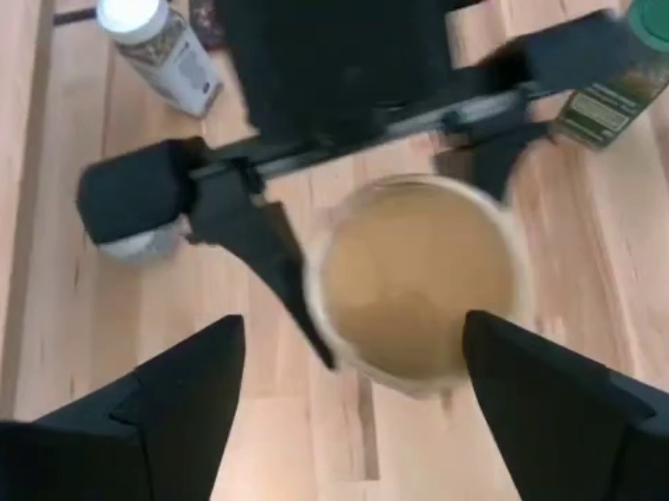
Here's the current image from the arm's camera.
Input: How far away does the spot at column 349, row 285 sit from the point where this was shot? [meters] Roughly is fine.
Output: The depth is 0.13 meters.
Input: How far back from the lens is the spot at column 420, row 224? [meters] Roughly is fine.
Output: The camera is 0.13 meters from the spot at column 420, row 224.
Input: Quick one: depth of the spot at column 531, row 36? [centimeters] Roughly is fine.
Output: That's 14 centimeters.
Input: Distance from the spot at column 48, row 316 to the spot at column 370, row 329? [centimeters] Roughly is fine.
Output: I get 34 centimeters.
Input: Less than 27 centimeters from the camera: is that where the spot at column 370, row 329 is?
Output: Yes.
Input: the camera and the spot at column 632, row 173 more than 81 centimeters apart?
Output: No.
